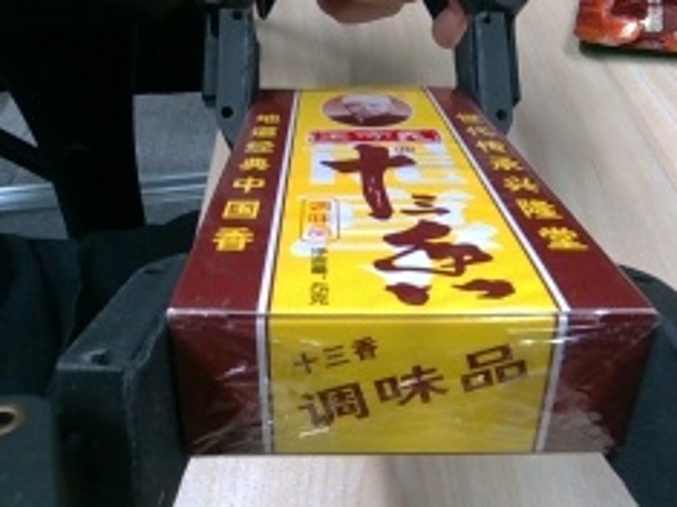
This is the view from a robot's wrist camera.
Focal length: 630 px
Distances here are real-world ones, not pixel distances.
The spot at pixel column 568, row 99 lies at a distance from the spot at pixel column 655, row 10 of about 7.8 centimetres.
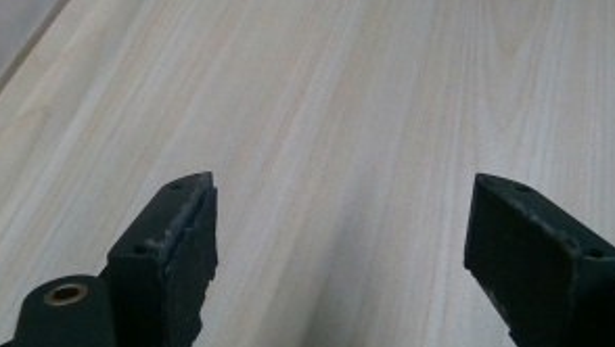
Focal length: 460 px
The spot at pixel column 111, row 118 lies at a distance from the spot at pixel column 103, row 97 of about 1.1 centimetres.
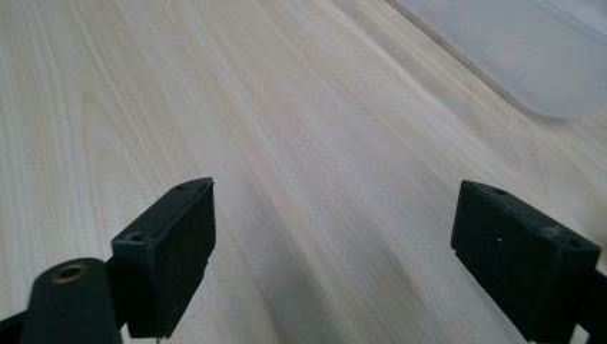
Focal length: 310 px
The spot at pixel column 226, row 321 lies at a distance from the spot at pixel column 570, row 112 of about 17.6 centimetres.
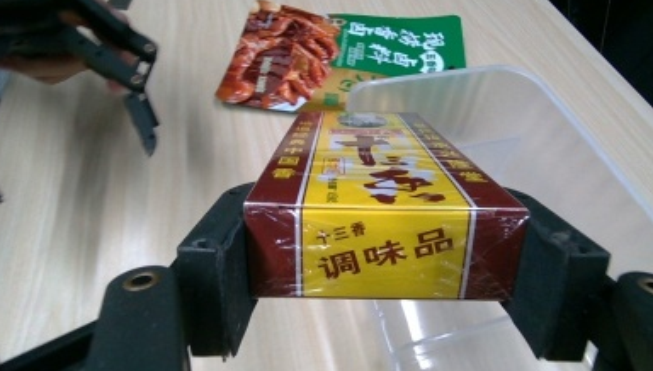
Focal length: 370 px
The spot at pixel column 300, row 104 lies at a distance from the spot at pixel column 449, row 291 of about 27.1 centimetres.
